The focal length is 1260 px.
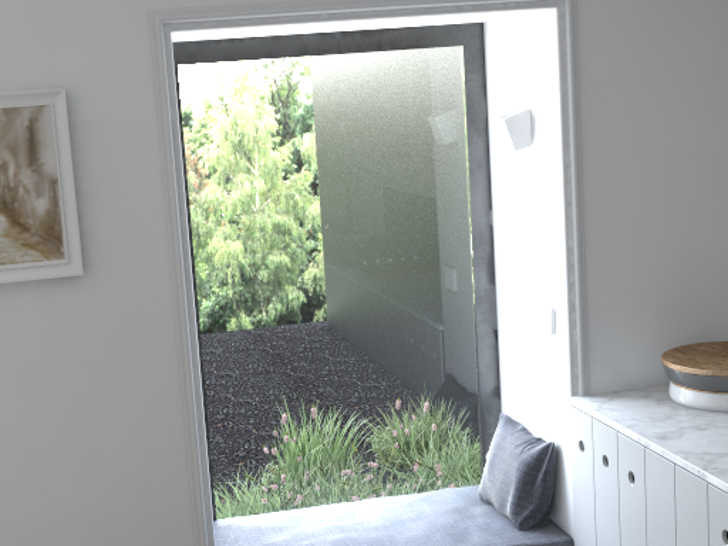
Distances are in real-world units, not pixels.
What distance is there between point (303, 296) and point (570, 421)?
93cm

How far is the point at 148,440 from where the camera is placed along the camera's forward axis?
329 cm

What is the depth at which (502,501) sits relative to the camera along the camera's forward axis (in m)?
3.81

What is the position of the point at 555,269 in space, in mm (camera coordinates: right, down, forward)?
(543, -10, 3604)

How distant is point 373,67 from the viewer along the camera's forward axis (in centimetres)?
392

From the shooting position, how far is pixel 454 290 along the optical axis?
13.4ft

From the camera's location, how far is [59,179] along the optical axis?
3124 mm

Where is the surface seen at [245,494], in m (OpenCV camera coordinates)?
(-0.38, 0.71, 3.99)

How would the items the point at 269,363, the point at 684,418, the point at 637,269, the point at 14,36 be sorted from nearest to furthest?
the point at 14,36 < the point at 684,418 < the point at 637,269 < the point at 269,363

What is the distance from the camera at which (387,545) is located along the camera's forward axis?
3656mm

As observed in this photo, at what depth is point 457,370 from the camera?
4.12 m

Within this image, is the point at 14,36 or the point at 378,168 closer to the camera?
the point at 14,36

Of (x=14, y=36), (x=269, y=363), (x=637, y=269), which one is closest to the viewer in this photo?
(x=14, y=36)

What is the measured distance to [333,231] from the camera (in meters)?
3.96

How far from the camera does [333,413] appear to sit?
403cm

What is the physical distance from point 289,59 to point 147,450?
130 cm

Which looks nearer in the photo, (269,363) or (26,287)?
(26,287)

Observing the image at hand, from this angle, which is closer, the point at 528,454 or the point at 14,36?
the point at 14,36

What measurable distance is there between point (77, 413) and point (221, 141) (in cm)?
102

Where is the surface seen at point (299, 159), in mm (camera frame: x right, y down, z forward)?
(-203, -350, 3899)

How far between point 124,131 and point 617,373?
5.05ft

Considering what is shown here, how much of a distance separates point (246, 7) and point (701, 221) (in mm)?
1420

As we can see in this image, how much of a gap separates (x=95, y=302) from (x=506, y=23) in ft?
4.91
